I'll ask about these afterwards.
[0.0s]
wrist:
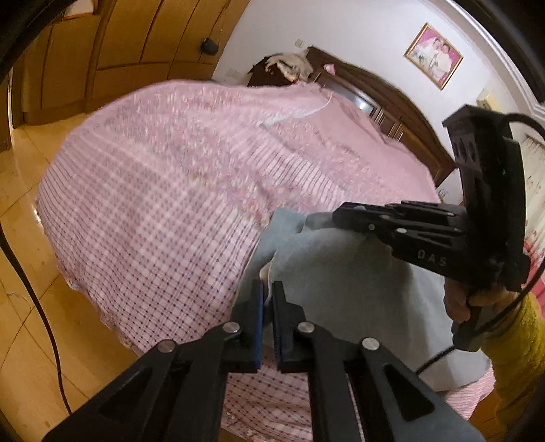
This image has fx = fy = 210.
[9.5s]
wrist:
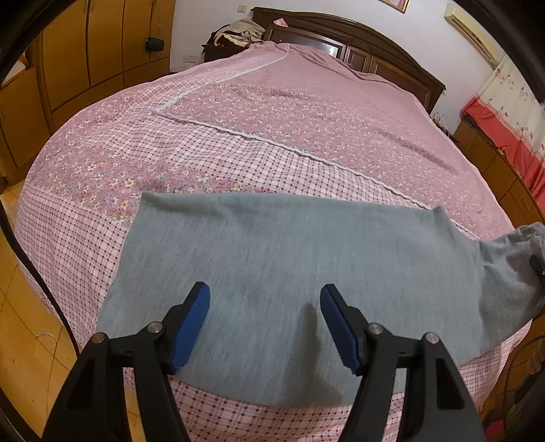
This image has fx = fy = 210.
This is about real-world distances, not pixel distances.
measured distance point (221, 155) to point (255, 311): 15 cm.
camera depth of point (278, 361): 11 cm.
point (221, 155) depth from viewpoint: 20 cm.
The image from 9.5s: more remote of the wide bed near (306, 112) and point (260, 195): The wide bed near (306, 112).
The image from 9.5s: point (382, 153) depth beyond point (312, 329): 17 cm.
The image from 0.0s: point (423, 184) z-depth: 114 cm.
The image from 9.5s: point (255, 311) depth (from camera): 13 cm.
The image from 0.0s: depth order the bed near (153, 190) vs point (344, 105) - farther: Point (344, 105).
